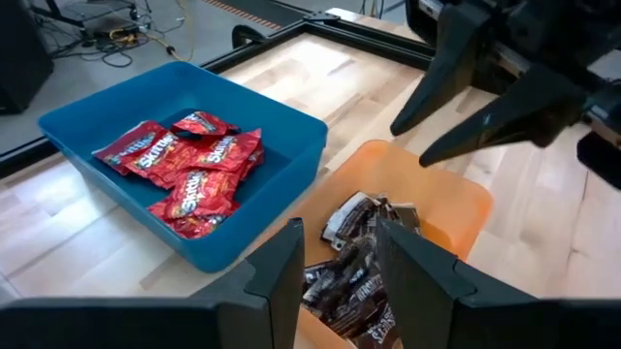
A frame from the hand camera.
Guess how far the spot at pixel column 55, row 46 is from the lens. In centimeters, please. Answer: Close to 249.5 cm.
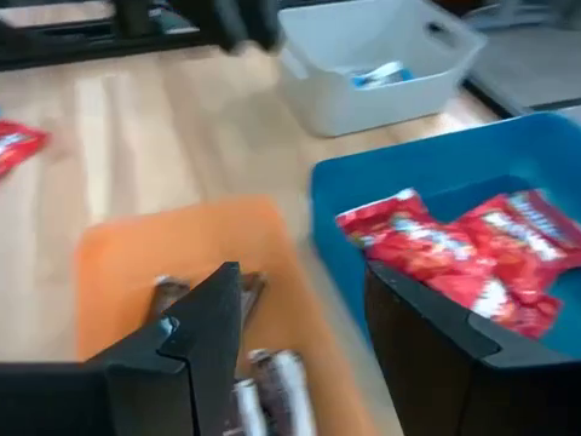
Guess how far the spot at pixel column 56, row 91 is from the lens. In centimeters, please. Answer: Close to 44.1 cm.
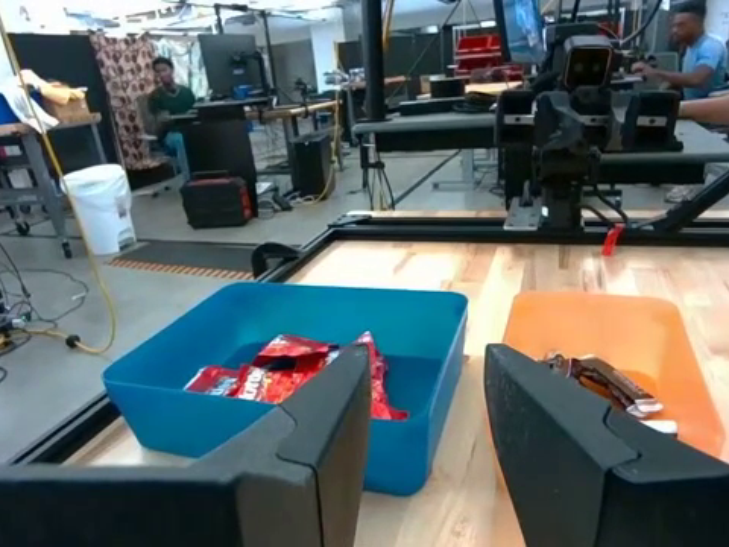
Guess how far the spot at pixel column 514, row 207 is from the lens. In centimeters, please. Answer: Close to 82.1 cm.
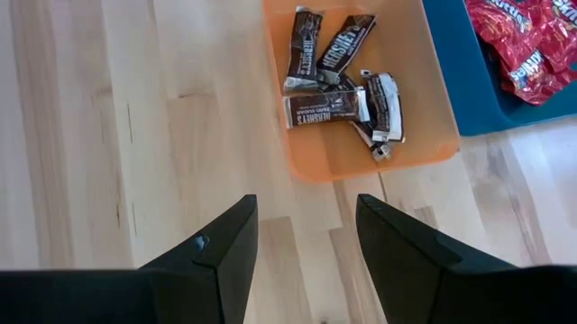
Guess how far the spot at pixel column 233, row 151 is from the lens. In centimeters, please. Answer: Close to 26.0 cm.
